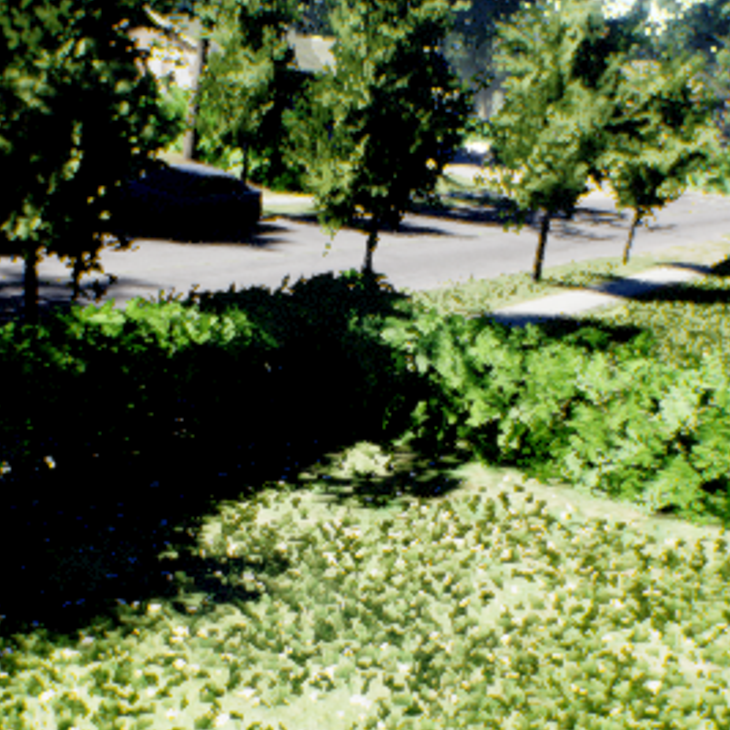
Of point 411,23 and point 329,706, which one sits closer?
point 329,706

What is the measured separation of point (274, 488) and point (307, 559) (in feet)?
6.02

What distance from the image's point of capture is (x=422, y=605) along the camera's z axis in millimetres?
6762

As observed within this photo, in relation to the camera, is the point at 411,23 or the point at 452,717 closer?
the point at 452,717

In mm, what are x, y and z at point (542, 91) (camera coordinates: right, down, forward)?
(4397, -6698, 22800)

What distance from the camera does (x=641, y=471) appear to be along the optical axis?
29.6ft

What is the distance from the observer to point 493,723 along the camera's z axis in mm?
5325

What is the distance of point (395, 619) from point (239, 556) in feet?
5.52

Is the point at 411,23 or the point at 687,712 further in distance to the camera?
the point at 411,23

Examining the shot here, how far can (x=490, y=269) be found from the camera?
2586cm

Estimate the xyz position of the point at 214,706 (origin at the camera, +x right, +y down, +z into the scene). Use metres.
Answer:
(-0.96, 2.19, 5.35)

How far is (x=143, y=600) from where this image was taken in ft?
21.8

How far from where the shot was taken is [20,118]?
9.60 metres

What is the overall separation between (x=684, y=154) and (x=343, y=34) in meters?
15.3

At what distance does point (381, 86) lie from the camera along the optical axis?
50.6ft

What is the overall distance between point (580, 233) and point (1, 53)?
29.5 meters

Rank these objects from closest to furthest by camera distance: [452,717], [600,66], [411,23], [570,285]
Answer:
1. [452,717]
2. [411,23]
3. [600,66]
4. [570,285]

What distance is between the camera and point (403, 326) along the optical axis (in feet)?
35.3

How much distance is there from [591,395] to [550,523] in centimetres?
150

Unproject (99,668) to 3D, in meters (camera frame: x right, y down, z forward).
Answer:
(-1.80, 2.07, 5.69)

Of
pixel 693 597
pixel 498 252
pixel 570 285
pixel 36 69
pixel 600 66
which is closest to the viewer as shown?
pixel 693 597

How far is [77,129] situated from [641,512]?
22.7 ft

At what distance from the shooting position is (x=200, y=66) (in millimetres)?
37799
